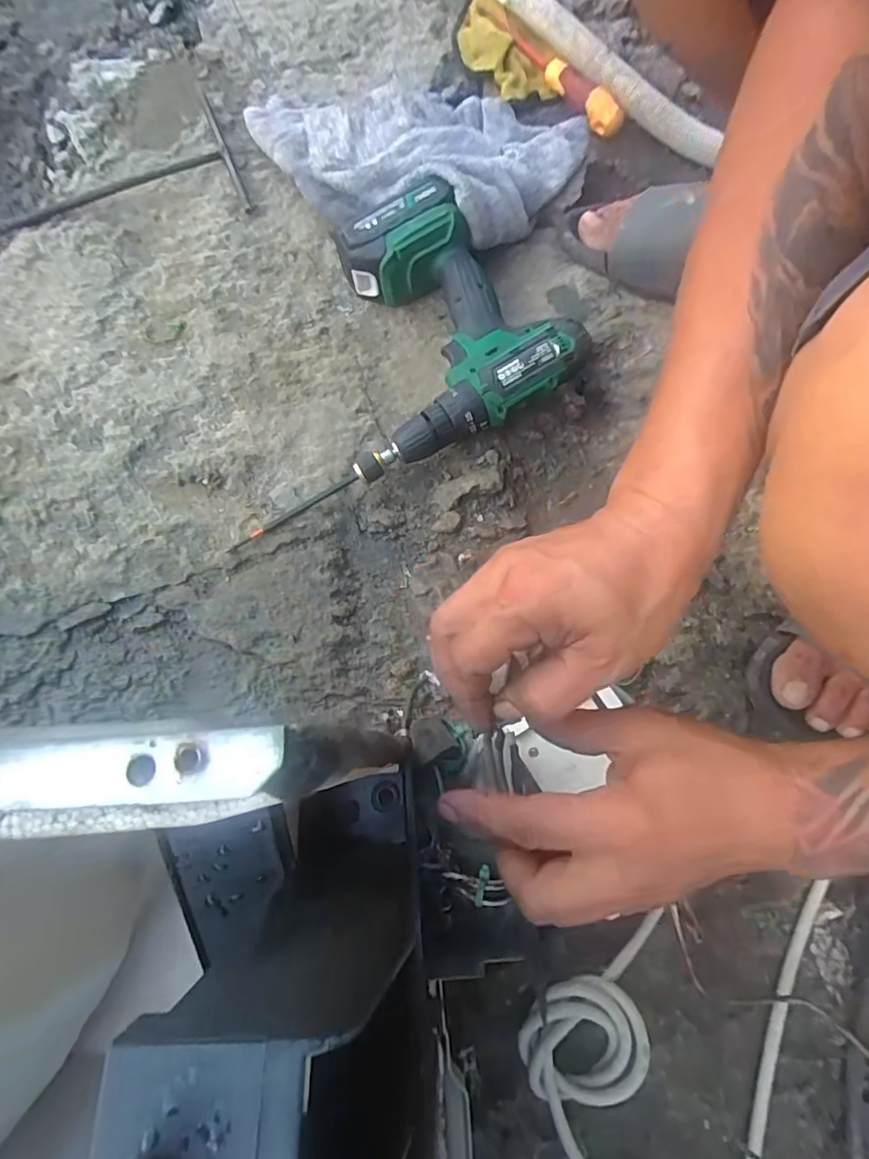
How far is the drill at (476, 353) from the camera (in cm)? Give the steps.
Edge pixels: (228, 550), (583, 329)
Real size: about 36.9 cm
Apparent size = sqrt((583 - 228)^2 + (550 - 329)^2) = 418 px
Focal length: about 530 px
Depth = focal length * real size / apparent size = 530 * 36.9 / 418 = 46.8 cm
